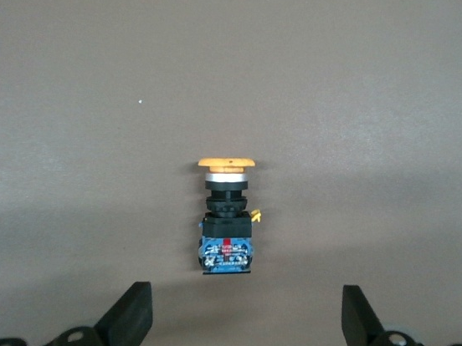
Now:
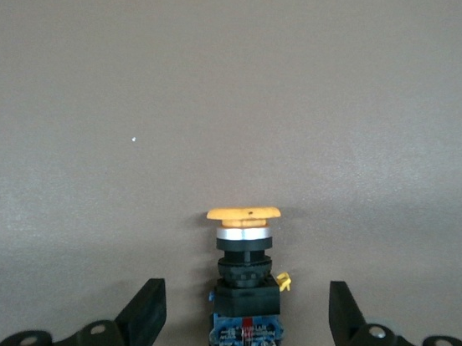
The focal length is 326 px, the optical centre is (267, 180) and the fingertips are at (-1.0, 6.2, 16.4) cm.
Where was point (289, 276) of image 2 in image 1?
[260, 211]
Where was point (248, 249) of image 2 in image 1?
[228, 189]
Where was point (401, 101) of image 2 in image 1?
[361, 77]
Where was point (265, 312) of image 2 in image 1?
[240, 236]
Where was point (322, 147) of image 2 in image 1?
[293, 113]
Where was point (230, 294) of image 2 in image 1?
[214, 222]
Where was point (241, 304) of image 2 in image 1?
[222, 229]
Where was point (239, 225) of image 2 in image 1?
[222, 171]
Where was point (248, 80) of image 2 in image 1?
[234, 56]
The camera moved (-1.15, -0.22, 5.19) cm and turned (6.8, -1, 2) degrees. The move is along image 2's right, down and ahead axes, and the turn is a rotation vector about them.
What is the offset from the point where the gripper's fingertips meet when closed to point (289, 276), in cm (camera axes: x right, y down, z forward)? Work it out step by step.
In image 1: (260, 211)
Lens distortion: small
With the camera's turn undone = (260, 211) rotated by (-6.8, 1, -2) degrees = (267, 251)
Parallax in y = 251 - 276 = -25 px
Pixels from centre = 251 - 180 = 71 px
Depth = (focal length · move down - pixels from centre · move ahead) / parallax = (326 · (-0.22) - 71 · 5.19) / (-25) = (-71.72 - 368.49) / (-25) = -440.21 / (-25) = 17.6 cm
Right of the camera = (x - centre x) · depth / focal length = (289 - 267) · 17.6 / 326 = 1.2 cm
Down from the camera = (y - centre y) · depth / focal length = (276 - 180) · 17.6 / 326 = 5.2 cm
Offset = (right, down, depth) - fingertips = (1.2, 5.2, 17.6) - (-1.0, 6.2, 16.4) = (2.2, -1.0, 1.2) cm
Is that point where the fingertips would close? maybe
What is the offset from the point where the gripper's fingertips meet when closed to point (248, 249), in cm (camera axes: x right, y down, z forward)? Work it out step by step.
In image 1: (228, 189)
Lens distortion: small
With the camera's turn undone = (228, 189) rotated by (-6.8, 1, -2) degrees = (234, 229)
Parallax in y = 229 - 249 = -20 px
Pixels from centre = 229 - 180 = 49 px
Depth = (focal length · move down - pixels from centre · move ahead) / parallax = (326 · (-0.22) - 49 · 5.19) / (-20) = (-71.72 - 254.31) / (-20) = -326.03 / (-20) = 16.3 cm
Right of the camera = (x - centre x) · depth / focal length = (248 - 267) · 16.3 / 326 = -0.9 cm
Down from the camera = (y - centre y) · depth / focal length = (249 - 180) · 16.3 / 326 = 3.5 cm
Offset = (right, down, depth) - fingertips = (-0.9, 3.5, 16.3) - (-1.0, 6.2, 16.4) = (0.1, -2.7, -0.1) cm
Is that point where the fingertips would close? no
